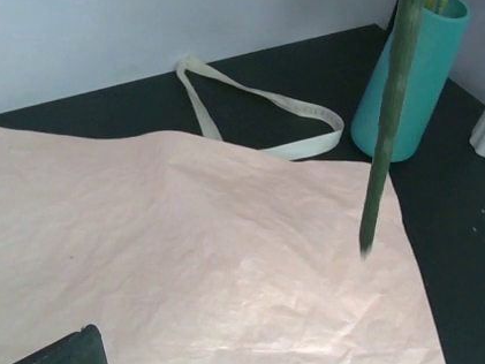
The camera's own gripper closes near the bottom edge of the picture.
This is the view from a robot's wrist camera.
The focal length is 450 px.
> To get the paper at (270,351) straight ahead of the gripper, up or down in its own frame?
down
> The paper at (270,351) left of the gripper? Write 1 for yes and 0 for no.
1
